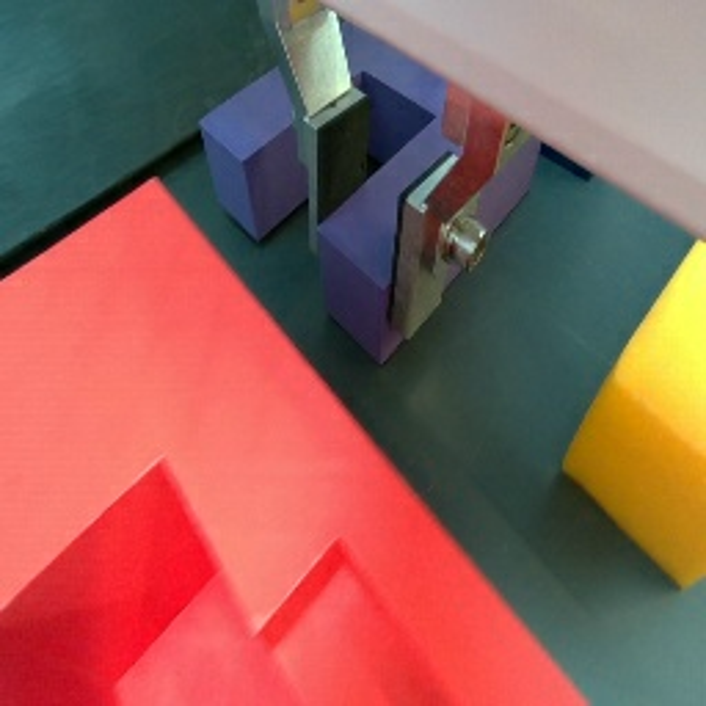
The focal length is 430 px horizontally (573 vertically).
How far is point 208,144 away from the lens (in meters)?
0.19

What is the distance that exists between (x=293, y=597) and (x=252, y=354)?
0.04 m

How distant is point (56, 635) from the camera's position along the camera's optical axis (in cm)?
8.2

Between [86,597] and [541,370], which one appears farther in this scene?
[541,370]

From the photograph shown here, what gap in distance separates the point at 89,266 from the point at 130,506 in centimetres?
5.2

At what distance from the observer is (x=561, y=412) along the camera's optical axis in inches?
5.49

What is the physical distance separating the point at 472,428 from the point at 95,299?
4.36 inches

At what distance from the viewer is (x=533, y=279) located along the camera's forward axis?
0.17 m

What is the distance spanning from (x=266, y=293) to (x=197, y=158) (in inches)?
3.45

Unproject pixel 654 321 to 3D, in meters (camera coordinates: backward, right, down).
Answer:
(-0.108, 0.078, -0.007)

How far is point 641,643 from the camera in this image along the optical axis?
108 millimetres

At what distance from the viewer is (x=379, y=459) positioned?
77 millimetres

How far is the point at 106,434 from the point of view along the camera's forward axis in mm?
84

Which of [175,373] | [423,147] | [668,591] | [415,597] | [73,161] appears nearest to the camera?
[415,597]

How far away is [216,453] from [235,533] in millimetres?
13

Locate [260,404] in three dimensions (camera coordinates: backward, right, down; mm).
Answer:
(-85, -16, 7)

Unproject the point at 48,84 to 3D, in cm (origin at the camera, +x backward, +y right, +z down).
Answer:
(-18.9, -13.1, -9.0)

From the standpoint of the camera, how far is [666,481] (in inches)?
4.01

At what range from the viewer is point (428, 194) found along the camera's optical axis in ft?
0.39

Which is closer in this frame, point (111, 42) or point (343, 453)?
point (343, 453)

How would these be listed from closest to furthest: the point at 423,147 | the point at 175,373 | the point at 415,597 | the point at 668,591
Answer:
1. the point at 415,597
2. the point at 175,373
3. the point at 668,591
4. the point at 423,147

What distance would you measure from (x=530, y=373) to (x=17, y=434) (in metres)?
0.14

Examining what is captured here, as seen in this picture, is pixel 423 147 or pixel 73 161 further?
pixel 73 161
